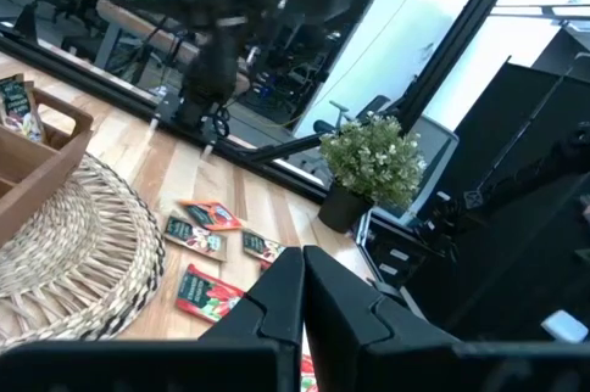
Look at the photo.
What's the fingertip-to-target distance if the target is the greenish sachet at (16,101) in m?
0.375
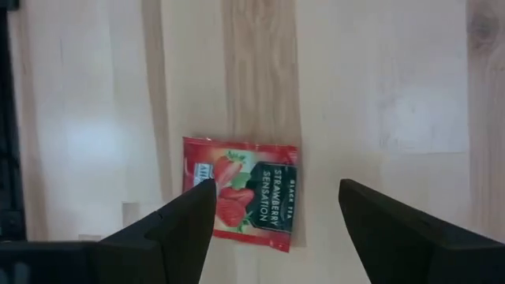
What's the fingertip-to-target distance if the target is the red sachet at (242,192) in m?
0.053
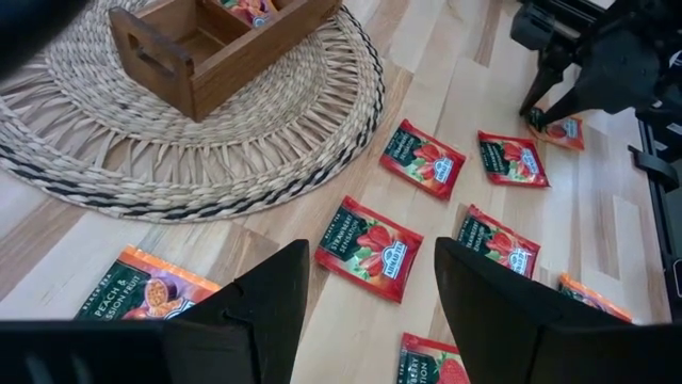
What's the fingertip-to-target distance if the target is the strawberry sachet in m?
0.171
